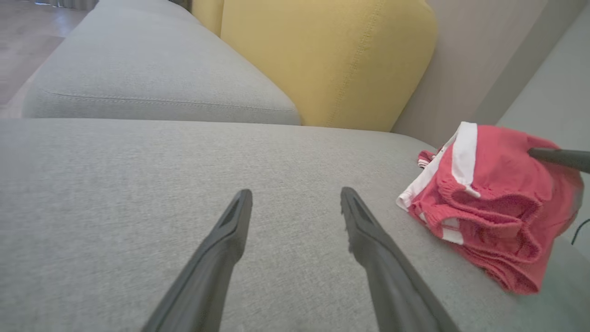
The estimated distance from the beige wall near (461,69) to the yellow back cushion near (332,60) is 36.7 cm.
The estimated distance from the point at (309,305) to the point at (406,97) is 69.6 cm.
The estimated distance from the point at (384,196) to the point at (278,31) is 72.8 cm.
The estimated distance from the point at (262,108) to the point at (435,22) is 51.5 cm.
As far as I can tell, the yellow back cushion near (332,60) is 56.0 cm from the camera.
When the point at (262,108) and the point at (200,12) are compared by distance to the camera, the closer is the point at (262,108).
From the viewpoint of this photo, the beige wall near (461,69) is 60.2 cm away.
Between the point at (406,97) and the point at (384,196), the greater distance from the camera belongs to the point at (406,97).
